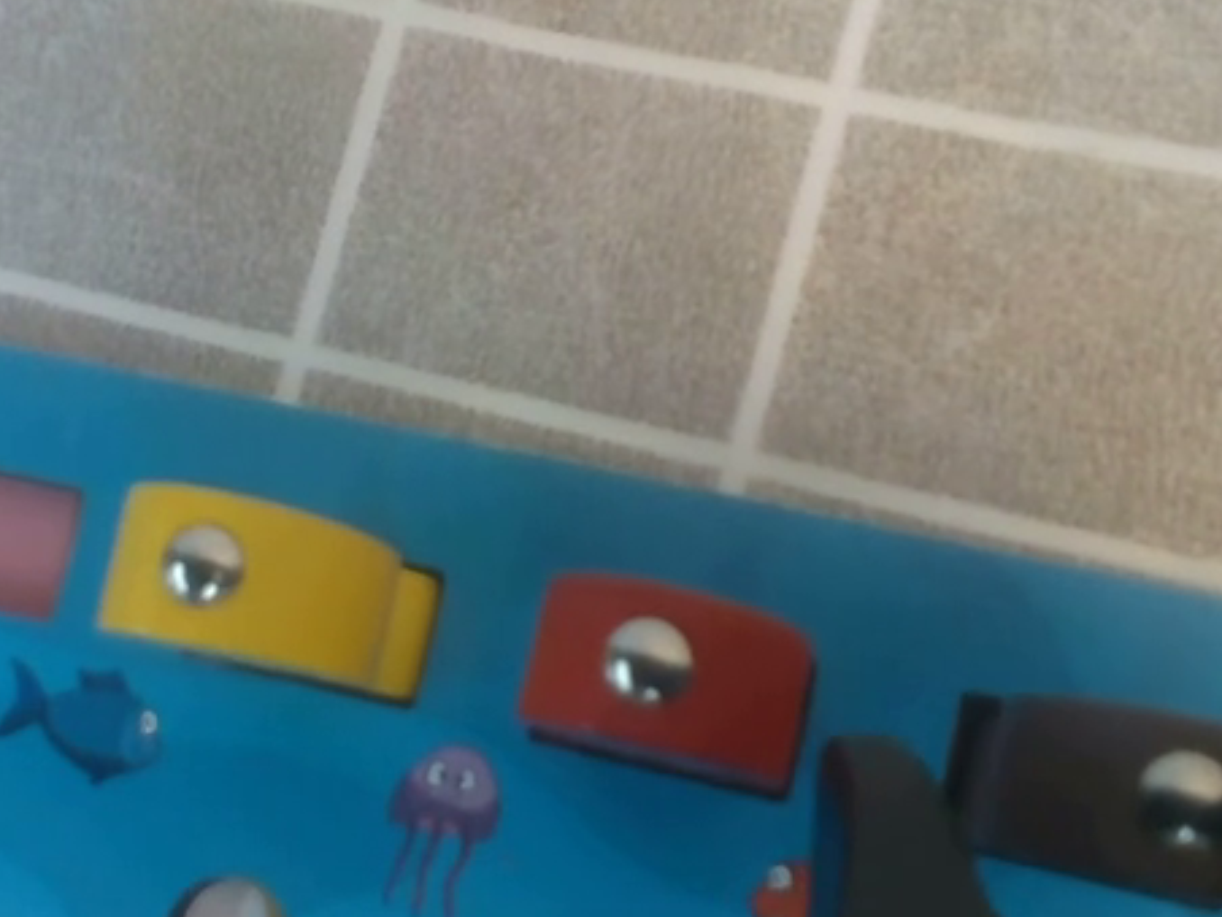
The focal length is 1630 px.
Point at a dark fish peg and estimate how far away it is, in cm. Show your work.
Pixel: (1169, 804)
Edge pixels: (1107, 884), (1145, 709)
Size in the image = √((1145 − 1107)² + (884 − 709)²) = 179 px
Real size ≈ 1.4 cm
Depth = focal length × real size / size in the image = 1630 × 1.4 / 179 = 12.7 cm
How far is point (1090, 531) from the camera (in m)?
0.16
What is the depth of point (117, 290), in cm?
17.8
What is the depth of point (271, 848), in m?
0.16
